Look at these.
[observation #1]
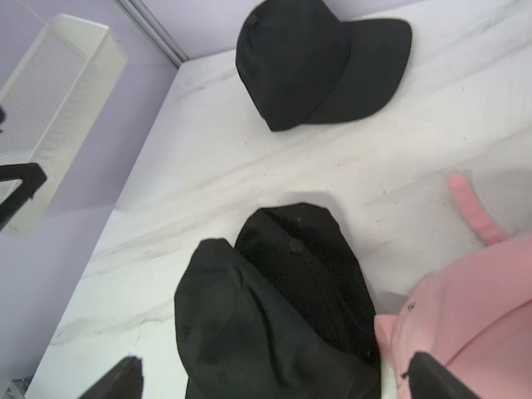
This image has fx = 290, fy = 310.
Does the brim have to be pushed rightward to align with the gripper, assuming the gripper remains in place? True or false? False.
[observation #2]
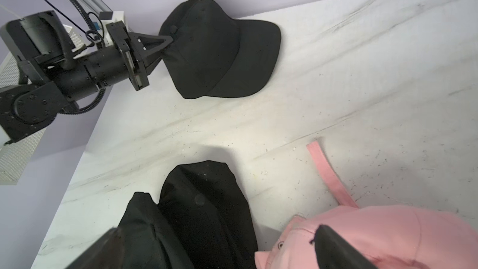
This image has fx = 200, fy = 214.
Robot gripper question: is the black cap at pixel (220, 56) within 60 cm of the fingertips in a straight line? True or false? True.
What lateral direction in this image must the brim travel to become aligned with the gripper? left
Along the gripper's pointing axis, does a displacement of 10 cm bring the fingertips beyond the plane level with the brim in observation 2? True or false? False.
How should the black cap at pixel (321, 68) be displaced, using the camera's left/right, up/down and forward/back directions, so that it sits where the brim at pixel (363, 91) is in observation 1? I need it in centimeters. right: 5.7 / down: 3.1 / back: 0.5
